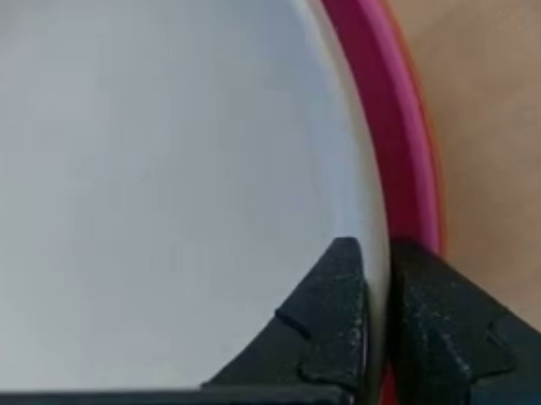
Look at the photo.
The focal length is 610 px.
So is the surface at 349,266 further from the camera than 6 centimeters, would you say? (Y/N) Y
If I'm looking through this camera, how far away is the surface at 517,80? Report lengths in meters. 0.138 meters
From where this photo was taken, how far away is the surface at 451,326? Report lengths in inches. 2.8 inches
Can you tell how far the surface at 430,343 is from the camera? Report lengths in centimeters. 7.3 centimeters
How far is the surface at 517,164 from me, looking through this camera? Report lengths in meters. 0.141 meters
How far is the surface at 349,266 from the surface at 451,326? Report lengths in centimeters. 2.2 centimeters
